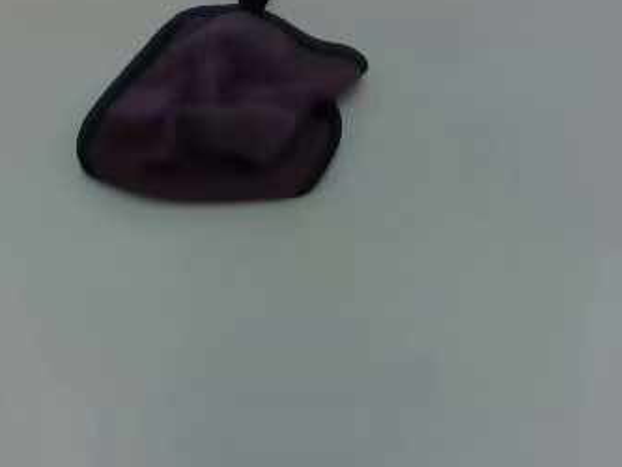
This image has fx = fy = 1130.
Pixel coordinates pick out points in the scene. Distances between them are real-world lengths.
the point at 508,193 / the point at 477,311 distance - 3.0 in.
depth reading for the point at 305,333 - 21.5 in.
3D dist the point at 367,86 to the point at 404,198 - 3.0 in.
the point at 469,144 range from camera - 24.4 in.
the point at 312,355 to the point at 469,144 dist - 6.2 in.
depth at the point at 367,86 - 25.1 in.
